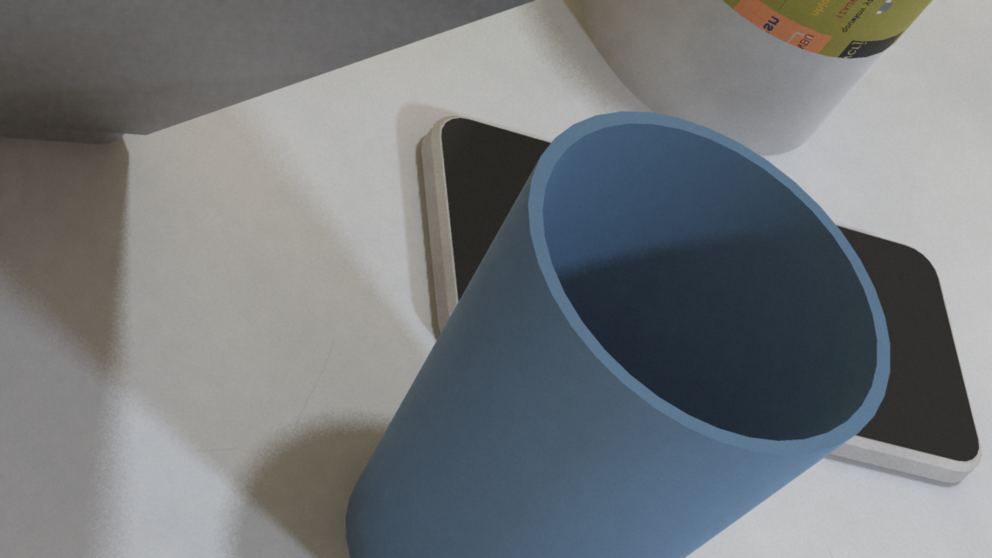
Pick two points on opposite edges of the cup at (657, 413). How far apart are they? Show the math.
True size ≈ 7.1 cm
Edge pixels: (459, 301), (784, 485)
Apparent size = √((784 − 459)² + (485 − 301)²) = 373 px
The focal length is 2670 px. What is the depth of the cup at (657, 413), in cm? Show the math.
Depth = focal length × true size / apparent size = 2670 × 7.1 / 373 = 50.8 cm
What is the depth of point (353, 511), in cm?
55.1
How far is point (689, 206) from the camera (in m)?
0.53
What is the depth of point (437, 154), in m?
0.63
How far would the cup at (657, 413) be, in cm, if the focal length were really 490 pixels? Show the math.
Depth = focal length × true size / apparent size = 490 × 7.1 / 373 = 9.3 cm
